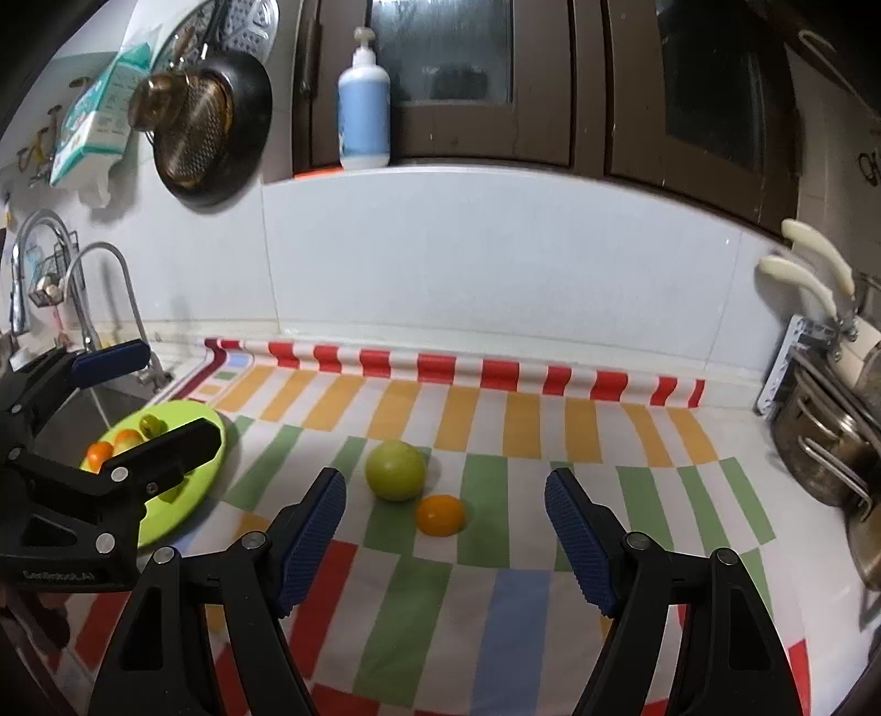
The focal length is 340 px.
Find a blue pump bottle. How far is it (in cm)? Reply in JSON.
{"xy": [364, 110], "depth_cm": 27.6}
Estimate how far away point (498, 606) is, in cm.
18.6
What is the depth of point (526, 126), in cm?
31.3
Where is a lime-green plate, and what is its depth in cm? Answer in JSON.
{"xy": [182, 496], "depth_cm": 22.3}
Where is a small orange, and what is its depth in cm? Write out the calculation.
Pixel: (439, 515)
Endpoints: (415, 516), (466, 516)
Apparent span = 466 - 415 = 51 px
True span ≈ 3.7 cm
Distance = focal length · true span / apparent span = 340 · 3.7 / 51 = 24.7 cm
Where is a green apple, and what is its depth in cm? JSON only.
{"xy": [395, 470], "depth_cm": 24.7}
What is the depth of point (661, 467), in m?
0.286
